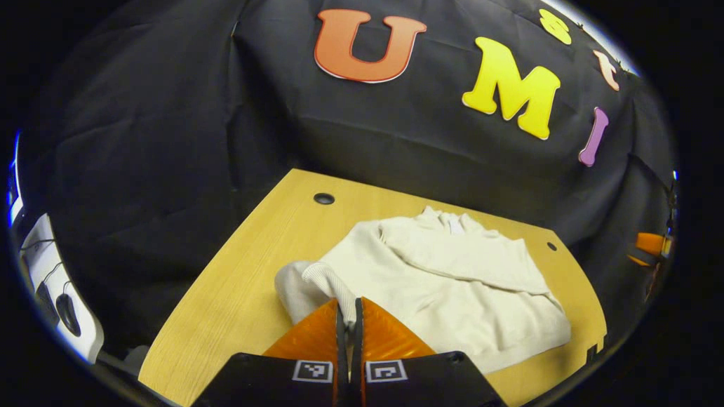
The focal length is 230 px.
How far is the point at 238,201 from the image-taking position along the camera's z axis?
2.434ft

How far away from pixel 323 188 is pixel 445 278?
0.395 m

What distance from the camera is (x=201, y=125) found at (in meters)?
0.497

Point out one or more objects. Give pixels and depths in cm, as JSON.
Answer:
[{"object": "wooden table", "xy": [235, 288], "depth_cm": 26.8}]

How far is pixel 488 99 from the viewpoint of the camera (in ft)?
1.650

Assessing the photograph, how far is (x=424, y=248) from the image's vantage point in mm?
421

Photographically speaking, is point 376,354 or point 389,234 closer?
point 376,354

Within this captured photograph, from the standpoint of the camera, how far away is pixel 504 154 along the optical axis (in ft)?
1.922

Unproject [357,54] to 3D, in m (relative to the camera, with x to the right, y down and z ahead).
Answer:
(-0.007, -0.466, 0.490)

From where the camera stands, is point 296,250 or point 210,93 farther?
point 210,93

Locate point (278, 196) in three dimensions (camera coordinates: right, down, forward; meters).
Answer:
(-0.199, -0.019, 0.508)

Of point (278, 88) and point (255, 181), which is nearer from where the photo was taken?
point (278, 88)

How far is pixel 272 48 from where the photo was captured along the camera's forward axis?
454 millimetres

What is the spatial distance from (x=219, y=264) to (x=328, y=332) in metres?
0.296

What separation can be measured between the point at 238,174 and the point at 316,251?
51.0 cm

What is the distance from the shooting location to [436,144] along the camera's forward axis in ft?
1.979

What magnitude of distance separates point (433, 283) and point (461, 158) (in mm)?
447

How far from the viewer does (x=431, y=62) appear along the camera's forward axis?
0.479 meters
